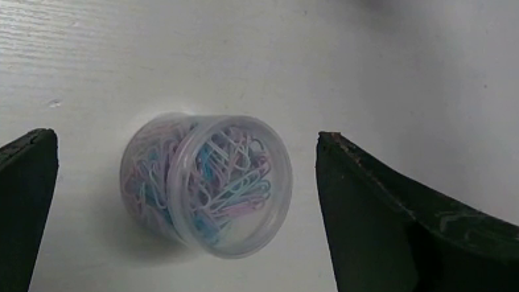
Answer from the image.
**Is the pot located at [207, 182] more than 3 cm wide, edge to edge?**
yep

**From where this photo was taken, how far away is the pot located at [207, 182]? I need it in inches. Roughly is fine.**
About 8 in from the camera.

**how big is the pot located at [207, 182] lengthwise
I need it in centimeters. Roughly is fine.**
About 8 cm.

